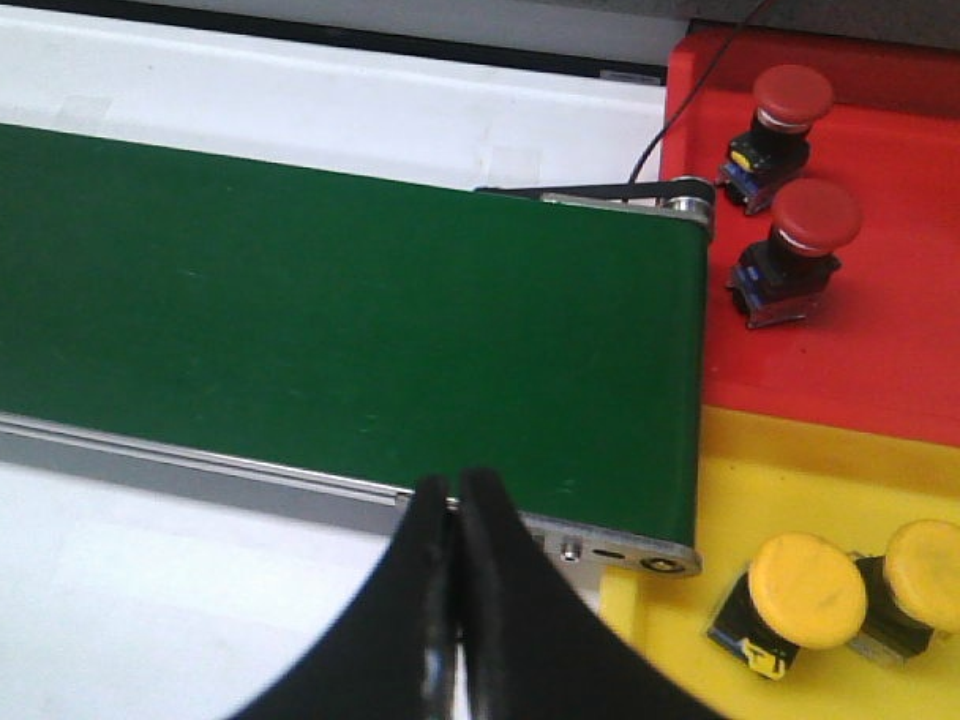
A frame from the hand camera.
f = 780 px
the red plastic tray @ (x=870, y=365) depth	15.3 inches
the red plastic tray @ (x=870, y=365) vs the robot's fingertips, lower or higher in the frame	higher
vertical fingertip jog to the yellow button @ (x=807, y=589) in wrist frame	4.1 inches down
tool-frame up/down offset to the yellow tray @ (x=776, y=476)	4.8 inches down
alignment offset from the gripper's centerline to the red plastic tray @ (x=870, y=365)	8.0 inches to the right, then 3.4 inches down
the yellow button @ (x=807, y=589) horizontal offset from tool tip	4.6 inches to the right
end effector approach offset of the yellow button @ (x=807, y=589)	4.6 inches
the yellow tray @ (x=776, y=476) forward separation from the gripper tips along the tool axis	8.5 inches
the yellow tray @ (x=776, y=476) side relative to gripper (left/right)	right
